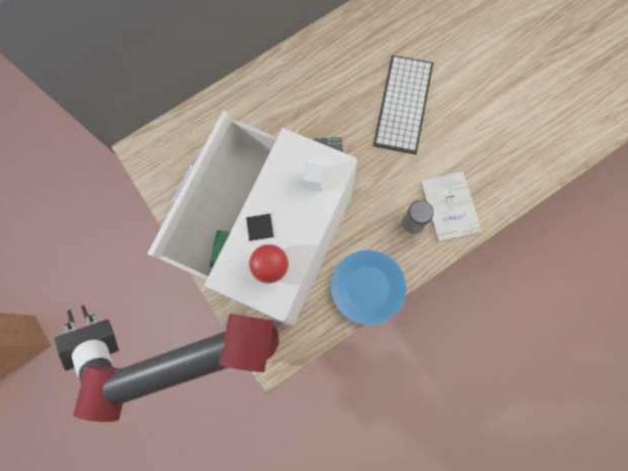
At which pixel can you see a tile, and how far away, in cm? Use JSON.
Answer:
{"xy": [260, 226], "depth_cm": 105.3}

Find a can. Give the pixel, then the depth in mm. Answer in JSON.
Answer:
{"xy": [418, 216], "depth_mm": 1229}

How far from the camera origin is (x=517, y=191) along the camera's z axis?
1363mm

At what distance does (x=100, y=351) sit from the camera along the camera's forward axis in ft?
3.348

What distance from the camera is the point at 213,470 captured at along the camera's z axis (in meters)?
1.939

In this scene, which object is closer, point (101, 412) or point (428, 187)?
point (101, 412)

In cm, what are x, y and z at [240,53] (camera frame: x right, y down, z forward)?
(-21.9, -53.7, 141.3)

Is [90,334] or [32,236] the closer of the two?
[90,334]

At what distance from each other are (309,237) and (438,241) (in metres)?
0.453

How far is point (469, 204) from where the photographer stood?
52.77 inches

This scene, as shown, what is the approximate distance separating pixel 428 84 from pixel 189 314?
1.357 metres

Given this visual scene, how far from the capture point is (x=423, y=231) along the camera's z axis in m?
1.345

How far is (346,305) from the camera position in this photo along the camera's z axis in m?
1.294

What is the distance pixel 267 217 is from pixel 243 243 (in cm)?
7.7

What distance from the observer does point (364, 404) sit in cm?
197.9

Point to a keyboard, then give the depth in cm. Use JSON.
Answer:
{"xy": [404, 105], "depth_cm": 141.5}

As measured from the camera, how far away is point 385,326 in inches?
80.50

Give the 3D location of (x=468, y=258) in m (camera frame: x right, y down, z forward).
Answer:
(0.681, 0.100, 2.099)

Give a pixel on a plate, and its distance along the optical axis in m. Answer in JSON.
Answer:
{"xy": [368, 287], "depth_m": 1.311}

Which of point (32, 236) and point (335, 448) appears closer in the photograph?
point (335, 448)

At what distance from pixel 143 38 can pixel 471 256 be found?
1564mm
